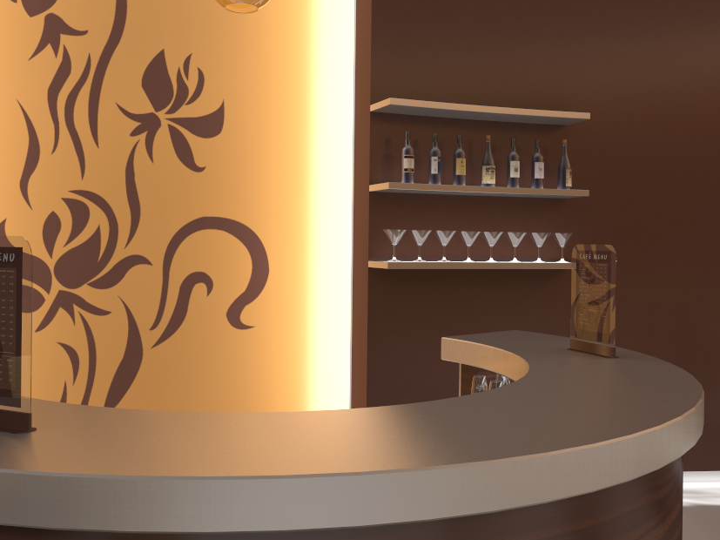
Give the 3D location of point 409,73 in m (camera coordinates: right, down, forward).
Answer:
(0.28, -1.12, 4.36)

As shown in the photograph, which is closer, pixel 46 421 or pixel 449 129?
pixel 46 421

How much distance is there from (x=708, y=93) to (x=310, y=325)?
114 inches

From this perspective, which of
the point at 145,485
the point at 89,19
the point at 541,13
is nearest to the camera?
the point at 145,485

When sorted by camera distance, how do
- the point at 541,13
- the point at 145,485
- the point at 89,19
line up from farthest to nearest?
the point at 541,13 > the point at 89,19 > the point at 145,485

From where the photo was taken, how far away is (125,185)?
4.33 meters

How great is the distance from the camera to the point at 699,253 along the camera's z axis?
4.88m

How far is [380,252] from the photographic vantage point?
433 centimetres

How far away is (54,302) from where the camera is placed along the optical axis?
4157mm

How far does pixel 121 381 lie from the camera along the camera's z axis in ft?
14.3

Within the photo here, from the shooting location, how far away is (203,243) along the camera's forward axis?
4587 millimetres

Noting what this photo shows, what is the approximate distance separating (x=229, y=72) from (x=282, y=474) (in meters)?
3.67

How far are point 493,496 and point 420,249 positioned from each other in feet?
9.85

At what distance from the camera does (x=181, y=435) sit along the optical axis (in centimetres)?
162

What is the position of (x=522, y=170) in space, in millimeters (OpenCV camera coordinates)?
(976, -599, 4630)

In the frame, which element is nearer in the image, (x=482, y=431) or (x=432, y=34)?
(x=482, y=431)

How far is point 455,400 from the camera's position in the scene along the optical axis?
6.68 ft

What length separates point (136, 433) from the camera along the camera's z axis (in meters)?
1.64

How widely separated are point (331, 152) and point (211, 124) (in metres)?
0.83

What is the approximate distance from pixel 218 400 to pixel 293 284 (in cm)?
85

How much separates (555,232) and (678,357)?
3.73ft

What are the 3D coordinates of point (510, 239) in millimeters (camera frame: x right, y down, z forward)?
(871, -175, 4479)

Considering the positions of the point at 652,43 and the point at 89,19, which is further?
the point at 652,43
